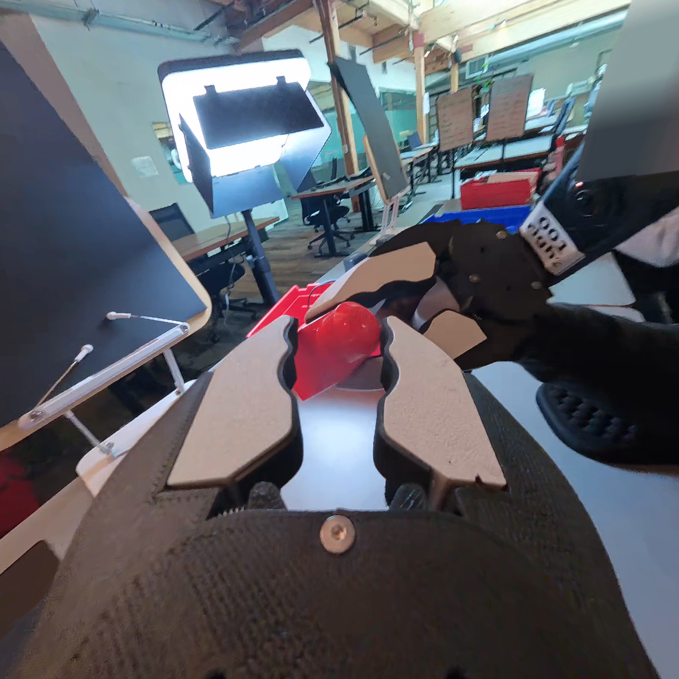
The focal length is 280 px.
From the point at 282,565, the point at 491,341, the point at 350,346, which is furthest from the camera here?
the point at 491,341

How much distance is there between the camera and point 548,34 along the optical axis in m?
4.424

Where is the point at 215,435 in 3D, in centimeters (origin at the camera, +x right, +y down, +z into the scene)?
(-3.1, 2.4, 7.1)

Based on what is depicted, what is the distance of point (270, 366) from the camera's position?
95mm

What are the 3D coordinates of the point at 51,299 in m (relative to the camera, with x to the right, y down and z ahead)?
(-0.364, -0.051, 0.359)

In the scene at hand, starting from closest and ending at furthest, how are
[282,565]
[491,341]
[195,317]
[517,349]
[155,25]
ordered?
[282,565]
[491,341]
[517,349]
[195,317]
[155,25]

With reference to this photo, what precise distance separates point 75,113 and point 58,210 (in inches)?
194.30

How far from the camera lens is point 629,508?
0.272 m

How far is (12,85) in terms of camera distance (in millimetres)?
378

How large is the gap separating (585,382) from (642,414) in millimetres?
62

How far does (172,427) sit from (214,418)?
10mm

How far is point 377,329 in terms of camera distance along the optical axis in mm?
131

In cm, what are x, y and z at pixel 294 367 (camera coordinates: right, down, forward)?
(-1.7, 1.1, 10.6)

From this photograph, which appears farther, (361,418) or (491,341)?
(361,418)

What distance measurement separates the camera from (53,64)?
10.551ft

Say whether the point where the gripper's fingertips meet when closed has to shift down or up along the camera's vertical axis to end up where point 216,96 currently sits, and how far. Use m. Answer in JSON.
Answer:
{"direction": "up", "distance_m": 0.312}

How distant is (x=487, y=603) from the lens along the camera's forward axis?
42 millimetres

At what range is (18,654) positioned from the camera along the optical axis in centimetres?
27.5

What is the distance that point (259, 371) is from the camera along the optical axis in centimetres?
9.2

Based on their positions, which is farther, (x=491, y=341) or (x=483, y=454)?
(x=491, y=341)

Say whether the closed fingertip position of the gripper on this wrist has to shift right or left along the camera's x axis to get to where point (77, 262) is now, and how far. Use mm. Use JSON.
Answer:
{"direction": "left", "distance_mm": 353}

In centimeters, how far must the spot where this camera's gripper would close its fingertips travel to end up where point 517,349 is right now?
18.3

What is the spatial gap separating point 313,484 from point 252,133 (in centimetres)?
47.5

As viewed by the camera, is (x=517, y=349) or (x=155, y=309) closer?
(x=517, y=349)

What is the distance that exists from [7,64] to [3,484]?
4.957 ft

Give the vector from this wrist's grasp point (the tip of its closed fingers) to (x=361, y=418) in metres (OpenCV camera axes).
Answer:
(0.034, 0.129, 0.286)

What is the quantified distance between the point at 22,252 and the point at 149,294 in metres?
0.137
